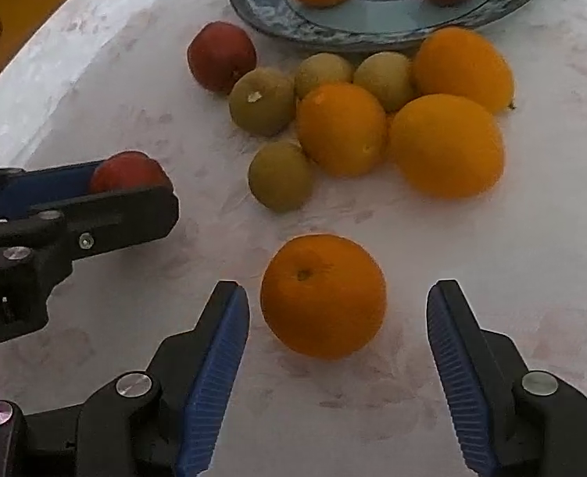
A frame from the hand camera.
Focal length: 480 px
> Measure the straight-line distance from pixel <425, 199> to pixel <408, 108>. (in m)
approx. 0.033 meters
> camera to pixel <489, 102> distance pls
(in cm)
approx. 15.5 centimeters
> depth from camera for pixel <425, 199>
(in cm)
approx. 16.2 centimeters
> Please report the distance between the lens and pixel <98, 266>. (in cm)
approx. 19.0 centimeters
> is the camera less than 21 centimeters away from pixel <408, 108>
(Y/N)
Y
